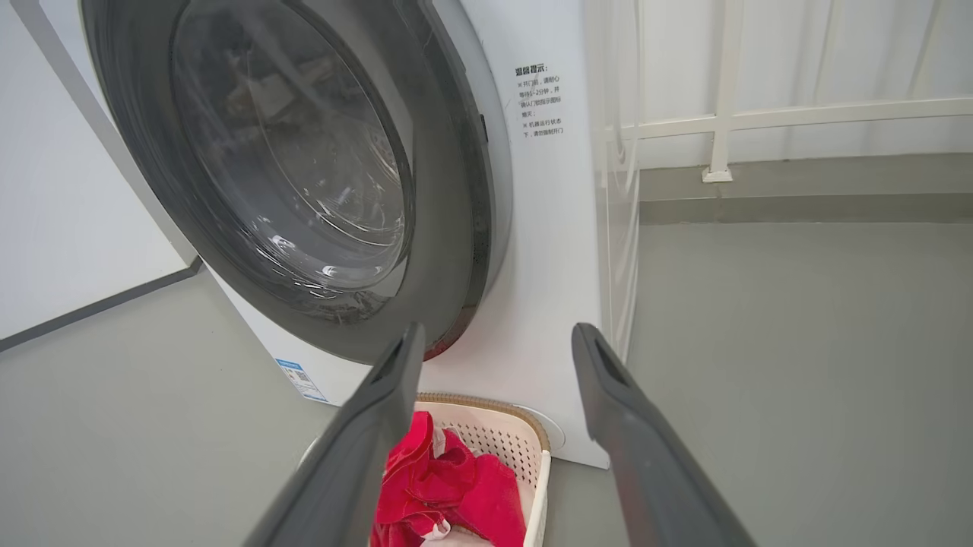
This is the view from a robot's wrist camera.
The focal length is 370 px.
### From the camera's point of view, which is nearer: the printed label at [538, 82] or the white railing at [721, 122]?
The printed label.

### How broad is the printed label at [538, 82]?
30mm.

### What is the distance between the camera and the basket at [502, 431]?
483mm.

